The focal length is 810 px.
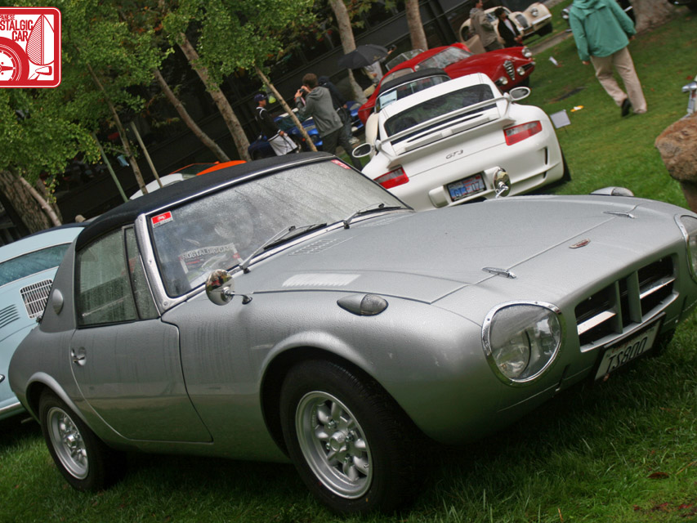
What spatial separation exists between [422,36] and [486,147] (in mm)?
15457

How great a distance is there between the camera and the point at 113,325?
167 inches

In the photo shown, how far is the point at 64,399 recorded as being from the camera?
4.71m

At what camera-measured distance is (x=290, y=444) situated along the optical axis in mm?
3338

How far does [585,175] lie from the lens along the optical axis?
873 centimetres

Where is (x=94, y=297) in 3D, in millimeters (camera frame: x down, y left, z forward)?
(197, 1410, 4519)

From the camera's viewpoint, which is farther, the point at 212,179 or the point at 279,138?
the point at 279,138

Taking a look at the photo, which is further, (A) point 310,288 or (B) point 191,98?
(B) point 191,98

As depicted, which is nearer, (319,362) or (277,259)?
(319,362)

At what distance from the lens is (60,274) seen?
490 cm

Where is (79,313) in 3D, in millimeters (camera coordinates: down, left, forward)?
(295, 1529, 4634)

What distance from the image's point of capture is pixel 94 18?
18.3m

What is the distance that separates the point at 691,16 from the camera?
16776 millimetres

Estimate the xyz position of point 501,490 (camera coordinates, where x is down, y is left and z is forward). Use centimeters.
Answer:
(90, -60, 318)

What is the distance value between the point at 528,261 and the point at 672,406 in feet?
3.28

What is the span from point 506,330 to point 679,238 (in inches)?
44.1

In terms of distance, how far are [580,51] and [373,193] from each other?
7.95 metres

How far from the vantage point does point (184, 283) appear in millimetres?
3908

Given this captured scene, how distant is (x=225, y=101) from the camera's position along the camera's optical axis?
2267cm

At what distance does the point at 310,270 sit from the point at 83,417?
1.97 meters

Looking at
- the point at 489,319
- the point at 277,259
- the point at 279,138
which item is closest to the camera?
the point at 489,319

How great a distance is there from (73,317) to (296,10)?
13414 mm

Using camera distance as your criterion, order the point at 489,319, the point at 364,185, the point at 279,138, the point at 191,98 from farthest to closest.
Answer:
the point at 191,98 > the point at 279,138 > the point at 364,185 > the point at 489,319
